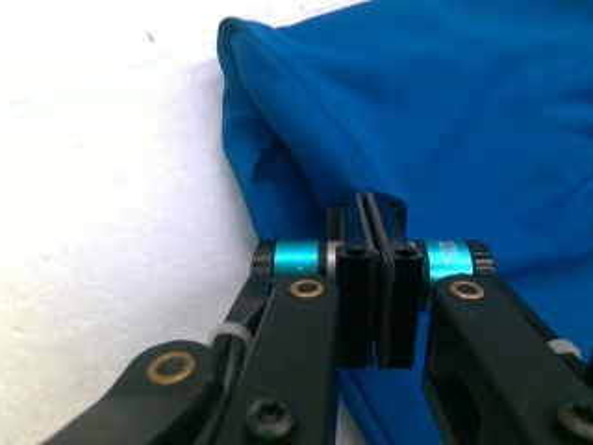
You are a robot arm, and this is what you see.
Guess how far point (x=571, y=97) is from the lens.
Relative to the camera, point (x=571, y=97) sits at a depth of 16.3 centimetres.
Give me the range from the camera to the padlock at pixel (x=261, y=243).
I don't see any padlock in this image.
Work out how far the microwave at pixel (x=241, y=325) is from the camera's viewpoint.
This photo doesn't show any microwave.
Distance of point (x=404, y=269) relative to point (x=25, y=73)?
distance from point (x=25, y=73) to point (x=404, y=269) is roughly 15.1 centimetres
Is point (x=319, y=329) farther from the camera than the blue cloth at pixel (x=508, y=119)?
no
